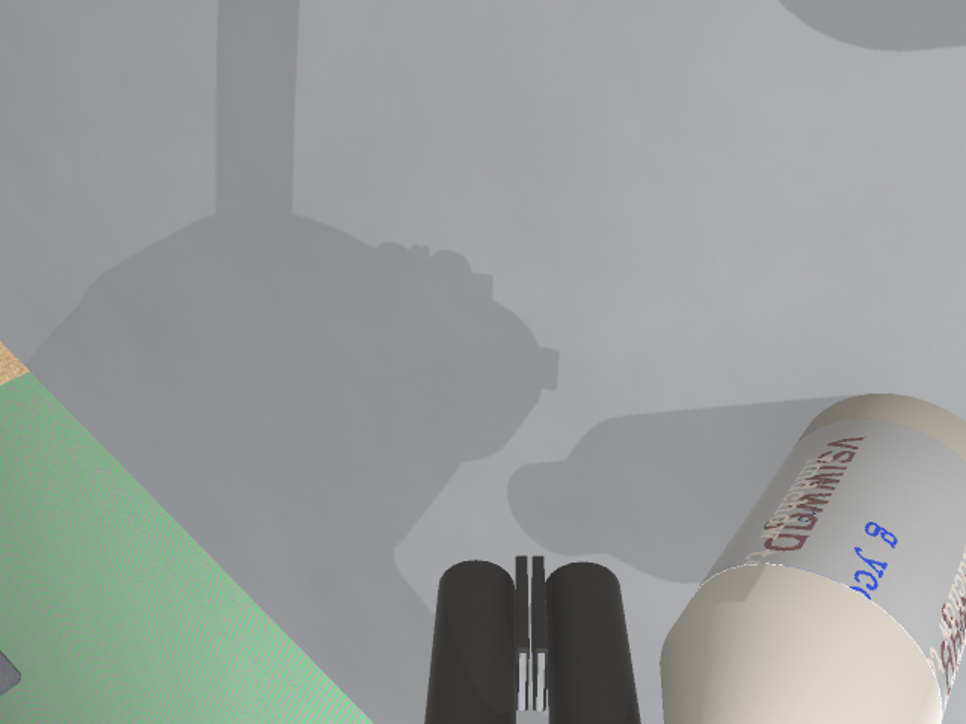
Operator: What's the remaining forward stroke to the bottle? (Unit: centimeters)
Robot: 4.9
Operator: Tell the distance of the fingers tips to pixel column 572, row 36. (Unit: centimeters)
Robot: 17.7
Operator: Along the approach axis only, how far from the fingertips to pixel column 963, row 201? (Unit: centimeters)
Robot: 11.5
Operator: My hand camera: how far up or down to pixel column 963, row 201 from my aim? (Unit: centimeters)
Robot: up by 1.6
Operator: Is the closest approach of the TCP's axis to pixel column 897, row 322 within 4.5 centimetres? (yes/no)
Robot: No.
